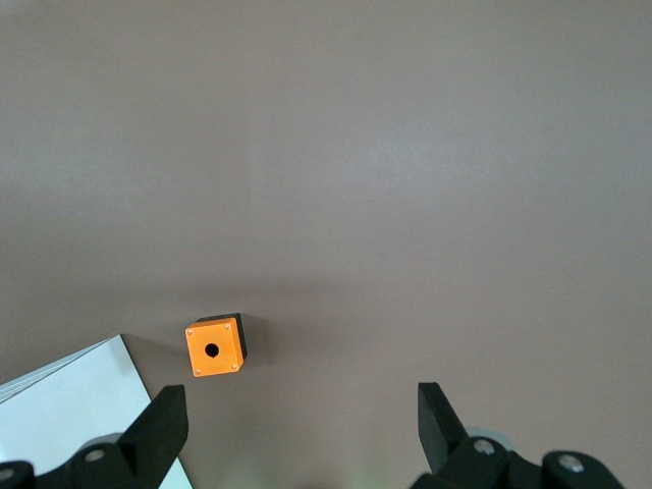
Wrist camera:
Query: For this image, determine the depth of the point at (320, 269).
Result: 65.2cm
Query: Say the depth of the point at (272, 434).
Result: 68.2cm
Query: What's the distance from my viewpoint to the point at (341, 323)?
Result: 65.9cm
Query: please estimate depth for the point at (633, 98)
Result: 61.0cm
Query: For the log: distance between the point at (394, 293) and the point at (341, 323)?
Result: 10.1cm
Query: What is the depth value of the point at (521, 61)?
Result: 61.0cm
